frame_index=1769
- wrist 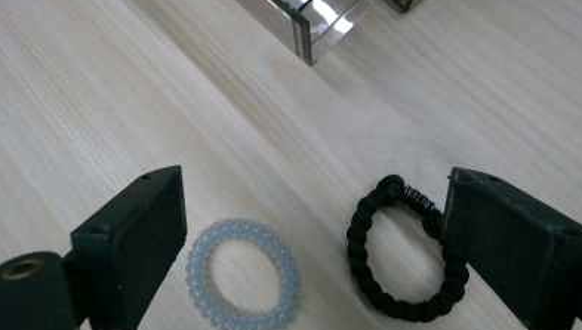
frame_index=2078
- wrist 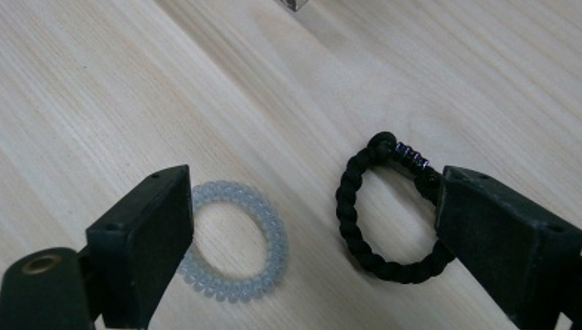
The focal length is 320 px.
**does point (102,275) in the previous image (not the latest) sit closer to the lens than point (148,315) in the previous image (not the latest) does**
Yes.

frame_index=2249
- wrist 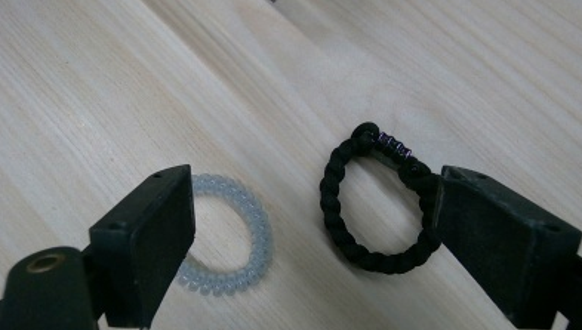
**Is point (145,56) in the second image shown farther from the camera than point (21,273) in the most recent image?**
Yes.

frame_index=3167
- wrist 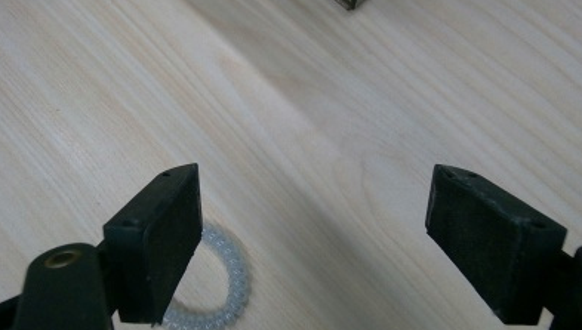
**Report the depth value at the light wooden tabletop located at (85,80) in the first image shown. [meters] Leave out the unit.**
0.168

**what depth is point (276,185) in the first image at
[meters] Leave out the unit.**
0.153

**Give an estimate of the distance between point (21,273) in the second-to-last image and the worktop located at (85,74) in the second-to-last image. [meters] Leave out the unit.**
0.123

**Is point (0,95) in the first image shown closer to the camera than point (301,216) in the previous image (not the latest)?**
No.

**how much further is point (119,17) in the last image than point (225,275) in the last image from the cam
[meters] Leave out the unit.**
0.024

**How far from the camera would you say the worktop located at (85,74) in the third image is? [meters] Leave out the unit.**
0.151

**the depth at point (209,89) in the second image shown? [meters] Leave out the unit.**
0.149

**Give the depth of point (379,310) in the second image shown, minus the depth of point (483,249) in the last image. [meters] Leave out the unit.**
0.056

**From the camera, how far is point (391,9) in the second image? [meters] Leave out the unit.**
0.152

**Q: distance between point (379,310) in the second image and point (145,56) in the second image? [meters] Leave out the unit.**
0.156

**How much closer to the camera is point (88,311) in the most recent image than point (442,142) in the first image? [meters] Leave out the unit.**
0.105

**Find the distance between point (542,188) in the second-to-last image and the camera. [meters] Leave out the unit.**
0.138

